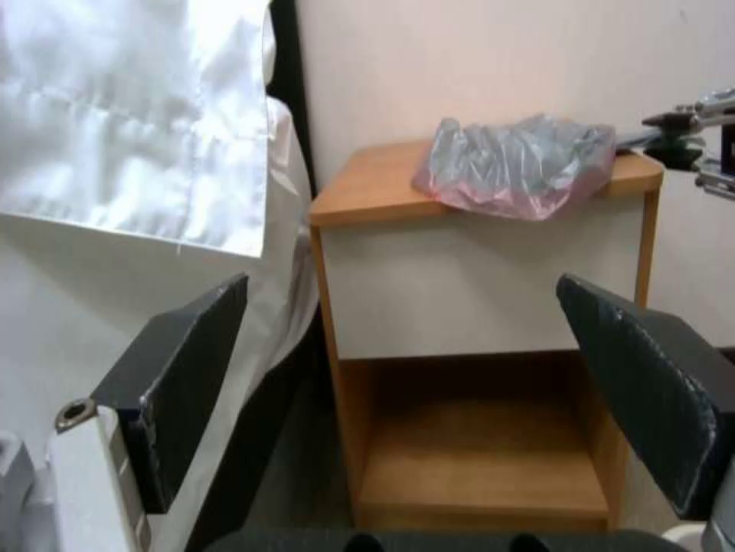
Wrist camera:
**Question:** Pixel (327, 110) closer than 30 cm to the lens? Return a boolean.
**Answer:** false

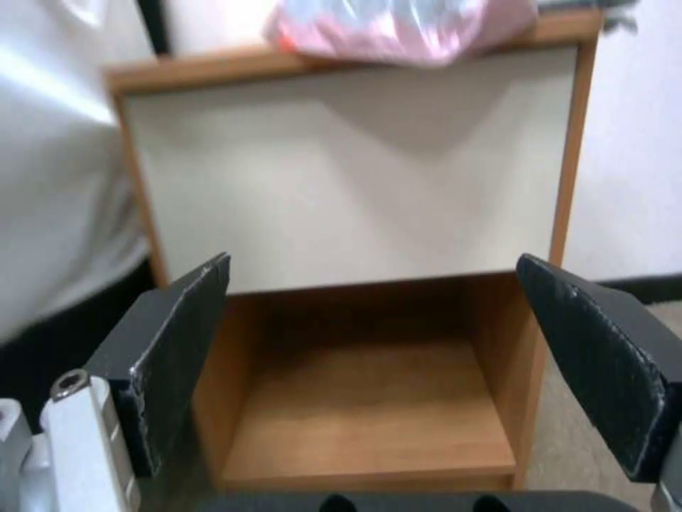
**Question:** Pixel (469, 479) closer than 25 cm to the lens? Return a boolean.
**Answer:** false

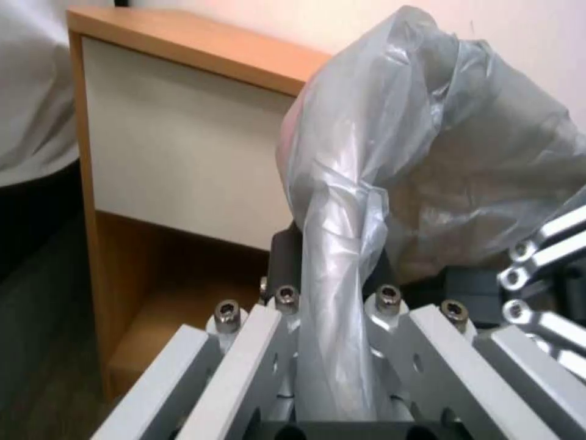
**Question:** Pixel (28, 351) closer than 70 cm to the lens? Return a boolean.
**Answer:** true

